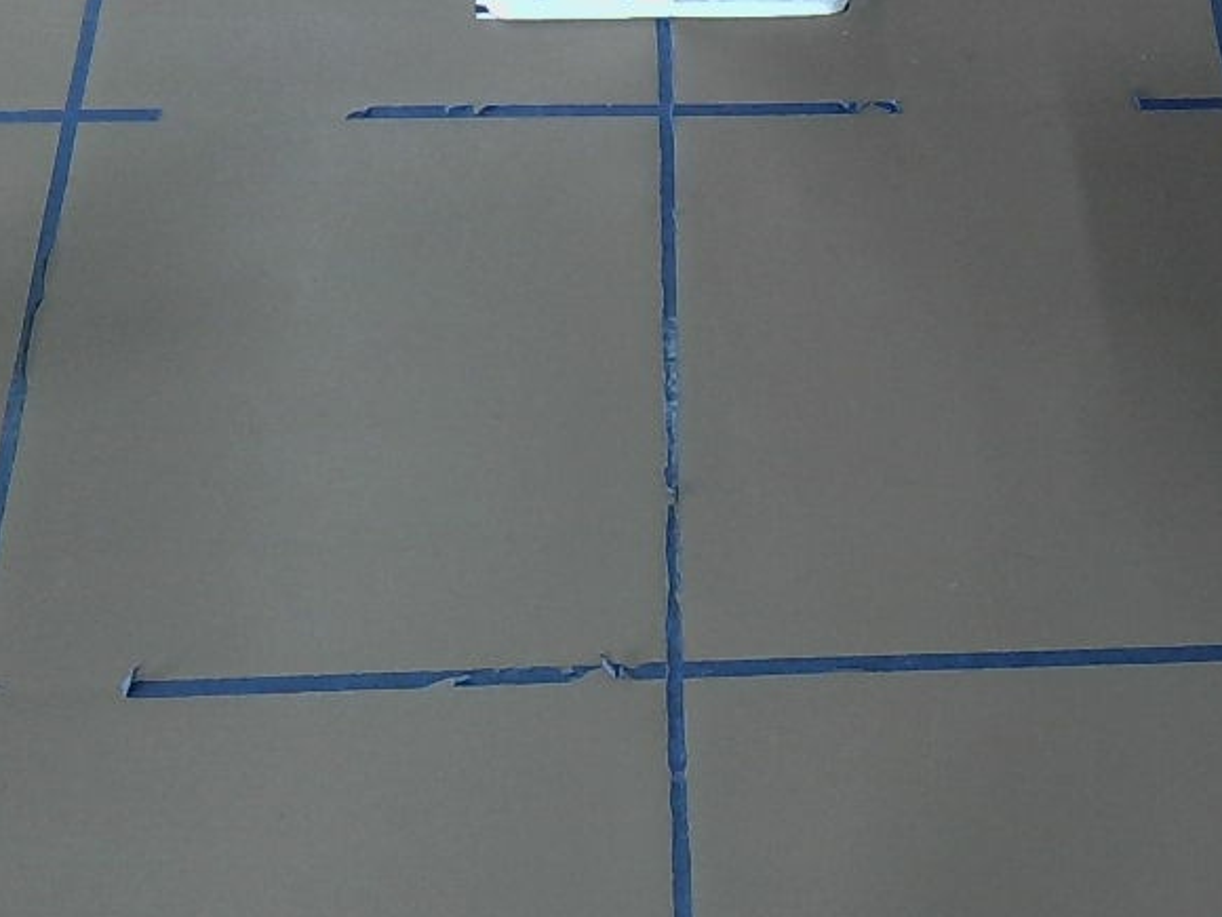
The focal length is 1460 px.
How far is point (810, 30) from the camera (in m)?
1.028
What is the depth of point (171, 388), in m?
0.890
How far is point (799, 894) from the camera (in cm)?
78.6
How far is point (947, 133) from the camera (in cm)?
100.3
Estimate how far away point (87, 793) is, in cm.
79.2
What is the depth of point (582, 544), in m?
0.866
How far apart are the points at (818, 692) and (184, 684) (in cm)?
35.5
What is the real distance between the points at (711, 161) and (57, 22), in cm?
46.2
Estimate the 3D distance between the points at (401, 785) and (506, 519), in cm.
16.8
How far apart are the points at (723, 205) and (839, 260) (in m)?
0.088
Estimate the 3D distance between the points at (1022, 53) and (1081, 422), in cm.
29.0
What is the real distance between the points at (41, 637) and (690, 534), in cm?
37.1
